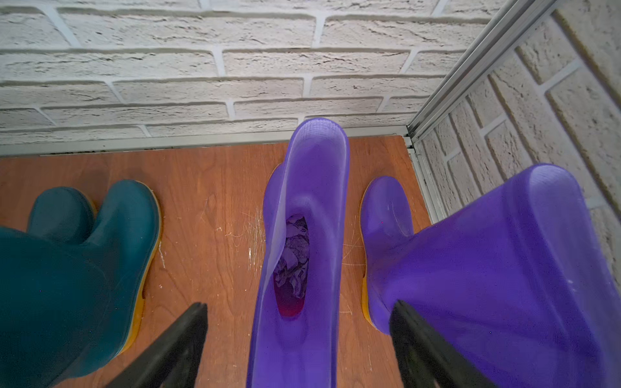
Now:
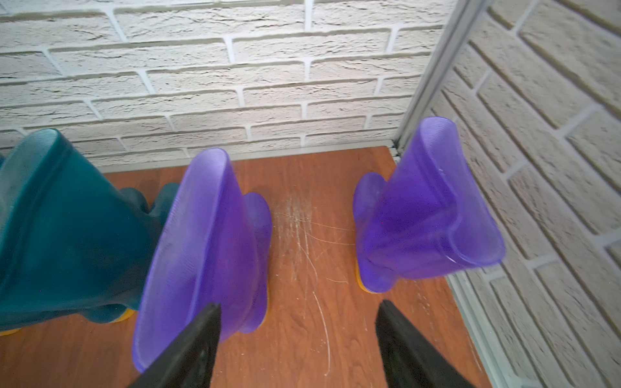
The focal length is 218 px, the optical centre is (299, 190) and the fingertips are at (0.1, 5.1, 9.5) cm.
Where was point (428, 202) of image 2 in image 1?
[528, 315]
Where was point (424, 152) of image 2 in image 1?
[532, 226]
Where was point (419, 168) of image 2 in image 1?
[516, 249]
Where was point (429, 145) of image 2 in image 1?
[538, 212]
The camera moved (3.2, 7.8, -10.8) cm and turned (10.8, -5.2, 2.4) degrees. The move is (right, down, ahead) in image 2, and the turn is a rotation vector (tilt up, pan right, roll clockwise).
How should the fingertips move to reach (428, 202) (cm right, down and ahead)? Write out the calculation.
Same point in image 1: (528, 315)
Lens distortion: small
Without the rotation = (528, 315) rotated by (-10.8, 5.2, -2.4) degrees = (623, 384)
Disparity in x = 623 - 428 = 195 px
Pixels from centre = 623 - 299 = 324 px
Depth = (focal length * move right - pixels from centre * move ahead) / disparity = (218 * 3.2 - 324 * (-10.8)) / 195 = (697.6 - (-3499.2)) / 195 = 4196.8 / 195 = 21.5 cm
Right of the camera = (x - centre x) * depth / focal length = (428 - 299) * 21.5 / 218 = 12.7 cm
Down from the camera = (y - centre y) * depth / focal length = (202 - 190) * 21.5 / 218 = 1.2 cm
Offset = (right, down, depth) - fingertips = (12.7, 1.2, 21.5) - (0.1, 5.1, 9.5) = (12.6, -3.9, 12.0) cm
Would the fingertips close on that exact spot? no
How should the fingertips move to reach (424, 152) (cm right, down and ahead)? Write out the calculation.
Same point in image 1: (532, 226)
Lens distortion: small
Without the rotation = (532, 226) rotated by (-10.8, 5.2, -2.4) degrees = (596, 265)
Disparity in x = 596 - 424 = 172 px
Pixels from centre = 596 - 299 = 297 px
Depth = (focal length * move right - pixels from centre * move ahead) / disparity = (218 * 3.2 - 297 * (-10.8)) / 172 = (697.6 - (-3207.6)) / 172 = 3905.2 / 172 = 22.7 cm
Right of the camera: about 13.0 cm
Down from the camera: about -3.7 cm
Offset = (right, down, depth) - fingertips = (13.0, -3.7, 22.7) - (0.1, 5.1, 9.5) = (12.9, -8.8, 13.2) cm
Would the fingertips close on that exact spot? no
